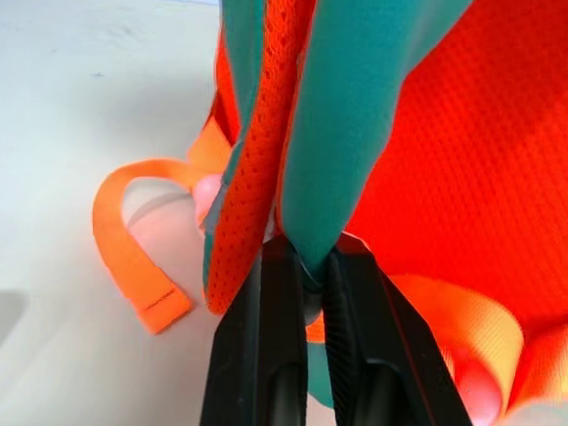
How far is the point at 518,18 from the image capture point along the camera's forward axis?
0.311 feet

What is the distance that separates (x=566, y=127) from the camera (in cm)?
10.1

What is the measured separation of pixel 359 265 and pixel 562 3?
0.080 m

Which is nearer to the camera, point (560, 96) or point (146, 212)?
point (560, 96)

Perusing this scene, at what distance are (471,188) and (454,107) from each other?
0.081 feet

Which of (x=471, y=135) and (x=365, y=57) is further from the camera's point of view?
(x=471, y=135)

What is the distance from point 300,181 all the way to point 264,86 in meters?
0.022

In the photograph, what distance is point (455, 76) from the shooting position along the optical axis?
107 mm

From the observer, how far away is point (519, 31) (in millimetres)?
96

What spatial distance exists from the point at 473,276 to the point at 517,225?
22mm

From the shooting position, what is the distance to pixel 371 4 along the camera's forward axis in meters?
0.061

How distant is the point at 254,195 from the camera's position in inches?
3.61

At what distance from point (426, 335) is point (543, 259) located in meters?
0.075

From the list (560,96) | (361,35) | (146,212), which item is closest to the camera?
(361,35)

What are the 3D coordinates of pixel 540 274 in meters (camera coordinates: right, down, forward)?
(0.079, 0.019, 0.119)

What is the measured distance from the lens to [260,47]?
3.19 inches

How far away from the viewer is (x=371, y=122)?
70 mm

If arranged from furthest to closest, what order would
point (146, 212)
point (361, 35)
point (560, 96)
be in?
point (146, 212) > point (560, 96) > point (361, 35)

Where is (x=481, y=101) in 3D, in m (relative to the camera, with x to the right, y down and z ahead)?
(0.054, -0.031, 0.107)

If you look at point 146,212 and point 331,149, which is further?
point 146,212

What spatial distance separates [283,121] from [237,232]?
0.031 metres

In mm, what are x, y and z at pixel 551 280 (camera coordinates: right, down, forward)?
(82, 21, 119)

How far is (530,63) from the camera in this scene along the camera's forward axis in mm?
99
